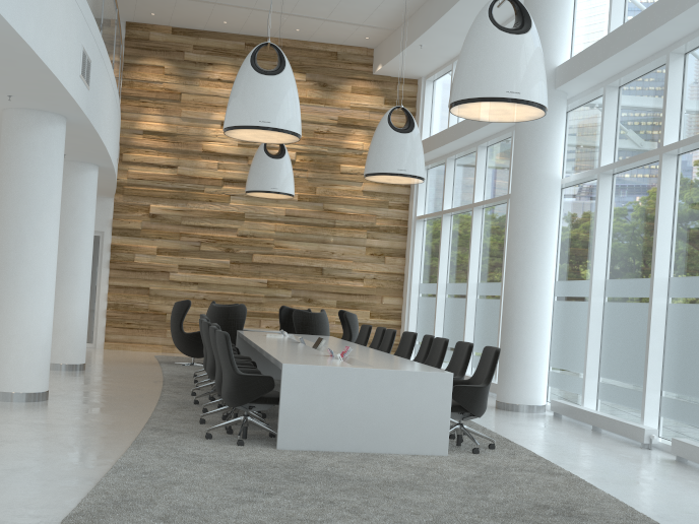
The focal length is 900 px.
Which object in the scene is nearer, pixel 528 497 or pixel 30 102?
pixel 528 497

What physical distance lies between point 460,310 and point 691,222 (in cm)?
754

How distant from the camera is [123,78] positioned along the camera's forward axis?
60.9 feet

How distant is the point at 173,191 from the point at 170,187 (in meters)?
0.11

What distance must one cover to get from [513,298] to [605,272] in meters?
1.28

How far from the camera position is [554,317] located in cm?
1278

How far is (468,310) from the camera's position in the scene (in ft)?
52.3

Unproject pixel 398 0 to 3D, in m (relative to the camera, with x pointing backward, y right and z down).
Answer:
(-16.24, 0.87, -4.63)

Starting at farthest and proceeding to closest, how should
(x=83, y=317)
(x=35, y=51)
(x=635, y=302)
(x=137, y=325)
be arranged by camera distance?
(x=137, y=325)
(x=83, y=317)
(x=635, y=302)
(x=35, y=51)

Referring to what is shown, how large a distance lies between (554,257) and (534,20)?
3151mm

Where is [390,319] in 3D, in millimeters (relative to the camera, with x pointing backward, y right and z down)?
(-19207, 878, 1230)

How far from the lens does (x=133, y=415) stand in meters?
9.03

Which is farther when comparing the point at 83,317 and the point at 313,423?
the point at 83,317

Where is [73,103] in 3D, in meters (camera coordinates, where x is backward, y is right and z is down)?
(-9.11, -2.77, -1.59)

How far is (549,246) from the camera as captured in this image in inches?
472

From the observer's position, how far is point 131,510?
5.11 metres

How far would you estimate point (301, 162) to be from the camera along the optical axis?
1903 centimetres

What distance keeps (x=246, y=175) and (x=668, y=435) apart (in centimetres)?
1147

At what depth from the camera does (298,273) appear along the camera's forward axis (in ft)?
62.2

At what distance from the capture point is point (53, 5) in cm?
774

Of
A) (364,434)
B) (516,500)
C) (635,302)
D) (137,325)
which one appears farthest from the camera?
(137,325)

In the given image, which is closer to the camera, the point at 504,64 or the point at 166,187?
the point at 504,64

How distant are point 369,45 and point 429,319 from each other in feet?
19.3
